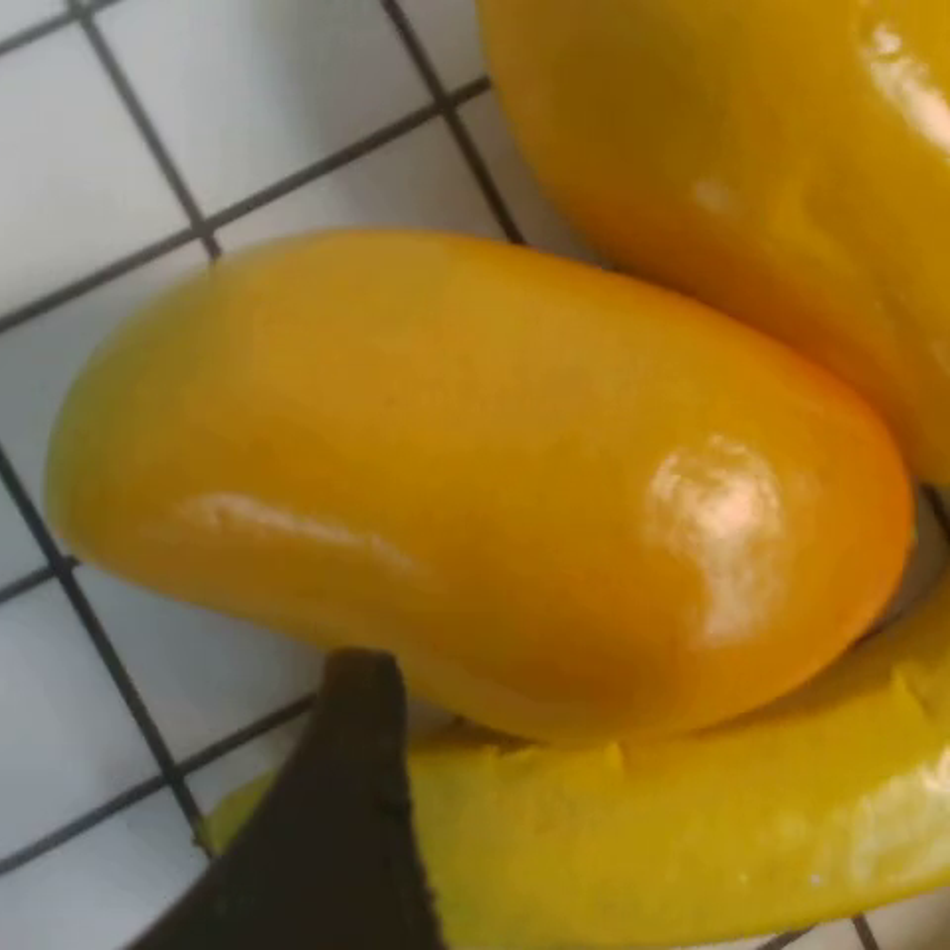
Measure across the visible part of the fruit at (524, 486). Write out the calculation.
Physical span ≈ 10.2 cm
Edge pixels: (131, 326), (866, 626)
Span in the image = sqrt((866 - 131)^2 + (626 - 326)^2) = 794 px
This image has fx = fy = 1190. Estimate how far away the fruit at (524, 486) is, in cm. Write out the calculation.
Depth = focal length * physical span / span in the image = 1190 * 10.2 / 794 = 15.3 cm
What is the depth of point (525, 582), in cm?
14.2
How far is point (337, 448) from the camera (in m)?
0.142
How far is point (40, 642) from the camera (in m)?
0.191
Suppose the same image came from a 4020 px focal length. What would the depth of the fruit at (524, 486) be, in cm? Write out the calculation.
Depth = focal length * physical span / span in the image = 4020 * 10.2 / 794 = 51.6 cm
